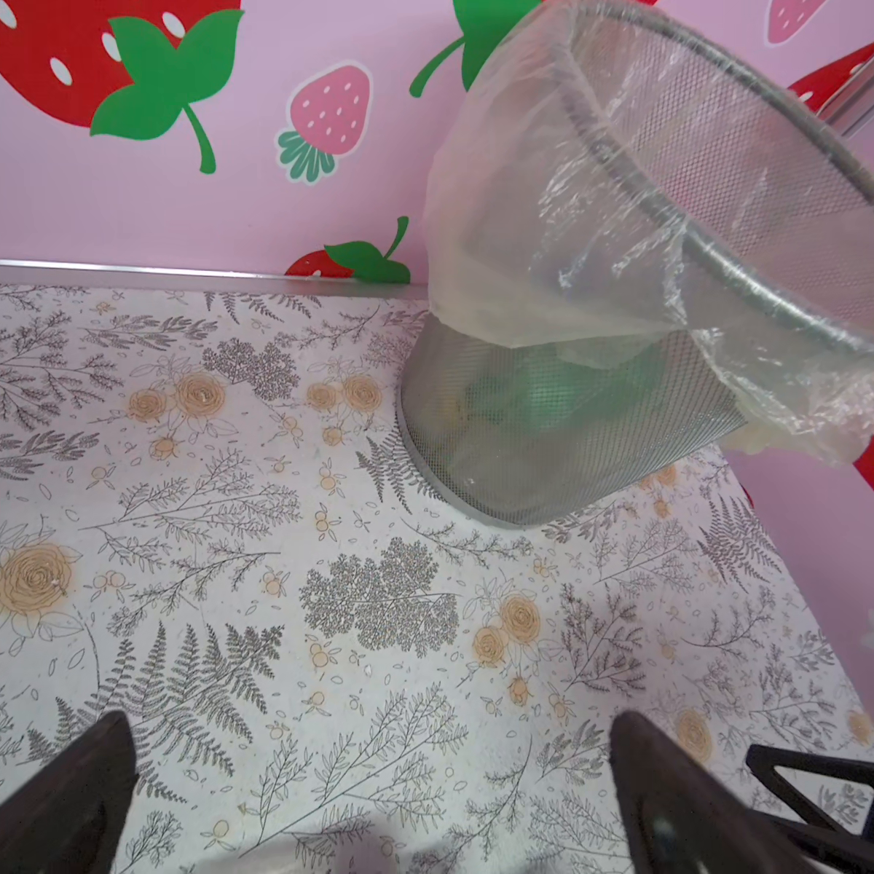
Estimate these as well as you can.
[INFO] the bin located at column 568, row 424 from gripper fingertips (millimetres): 272
